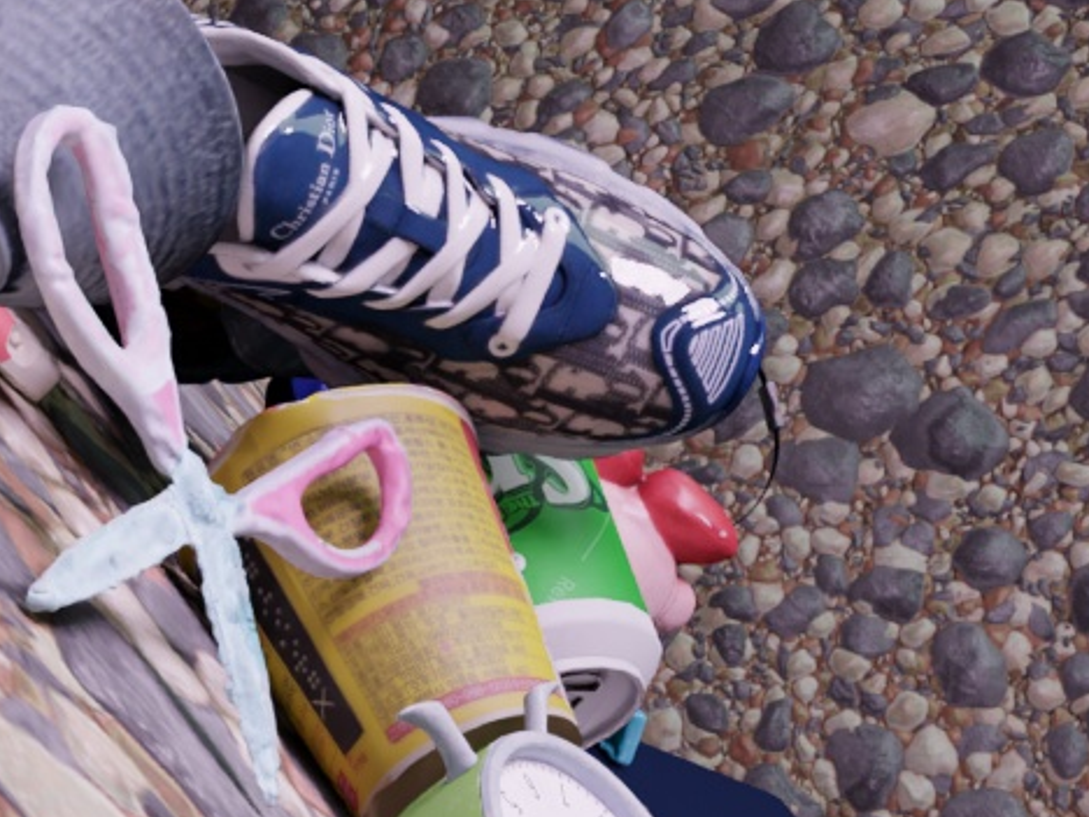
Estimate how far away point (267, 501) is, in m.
0.511
